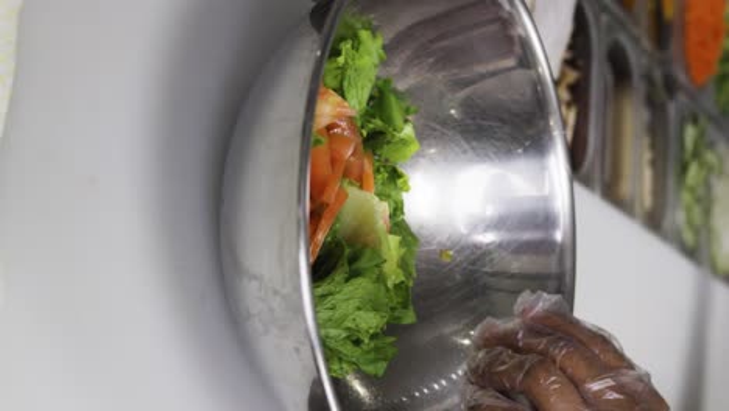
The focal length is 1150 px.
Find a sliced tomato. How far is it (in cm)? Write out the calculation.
Location: (326, 223)
Edge pixels: (312, 262), (343, 189)
Span in the image = √((343 - 312)² + (262 - 189)²) = 79 px
True span ≈ 5.0 cm
Depth = focal length × true span / span in the image = 1150 × 5.0 / 79 = 72.8 cm
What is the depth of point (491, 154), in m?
0.869
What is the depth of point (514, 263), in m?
0.860
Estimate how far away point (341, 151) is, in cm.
74.9
